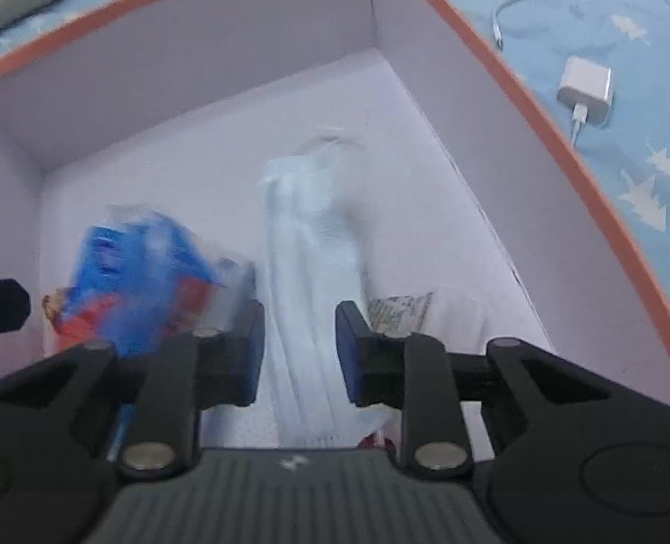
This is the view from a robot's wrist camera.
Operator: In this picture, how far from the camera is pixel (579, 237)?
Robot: 19.0 cm
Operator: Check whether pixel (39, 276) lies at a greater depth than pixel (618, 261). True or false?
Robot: true
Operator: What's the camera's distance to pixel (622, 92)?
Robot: 33.0 cm
